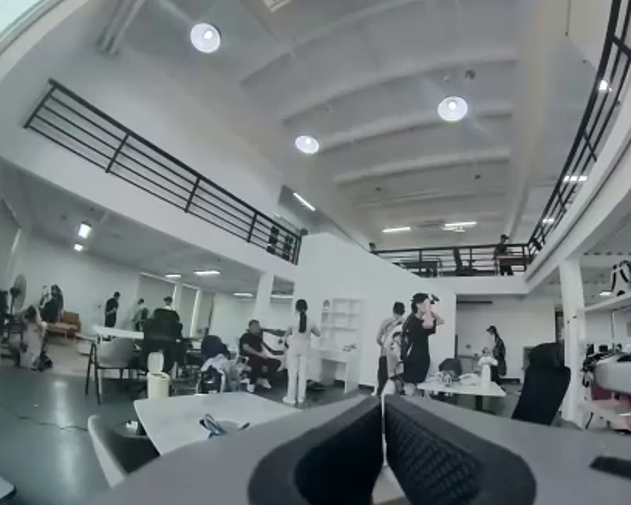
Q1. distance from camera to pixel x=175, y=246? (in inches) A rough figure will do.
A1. The depth is 199 in.

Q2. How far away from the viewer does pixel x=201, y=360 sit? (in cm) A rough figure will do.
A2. I'd estimate 351 cm.

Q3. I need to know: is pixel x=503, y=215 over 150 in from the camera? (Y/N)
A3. Y.

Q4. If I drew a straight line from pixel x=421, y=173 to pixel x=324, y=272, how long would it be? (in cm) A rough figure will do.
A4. About 393 cm apart.

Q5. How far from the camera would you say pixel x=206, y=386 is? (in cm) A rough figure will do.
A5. Roughly 242 cm.

